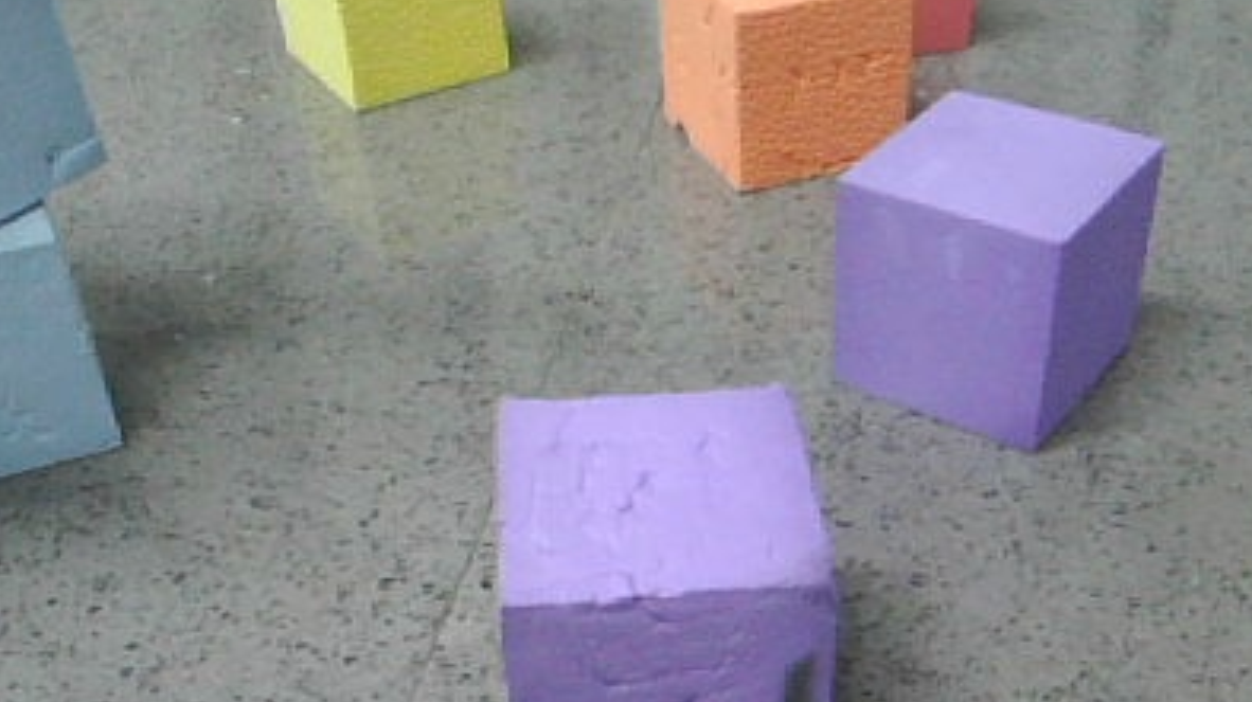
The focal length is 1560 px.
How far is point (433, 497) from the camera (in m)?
0.38
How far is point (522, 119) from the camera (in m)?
0.54
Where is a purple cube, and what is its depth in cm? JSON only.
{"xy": [993, 239], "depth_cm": 35.9}
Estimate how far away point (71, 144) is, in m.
0.37
